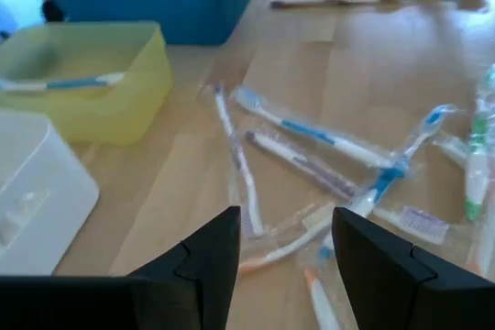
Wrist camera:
Prompt: How far must the fingertips go to be at the orange-tipped toothbrush at (x=279, y=254) (inches)? No need to be exact.
Response: 4 inches

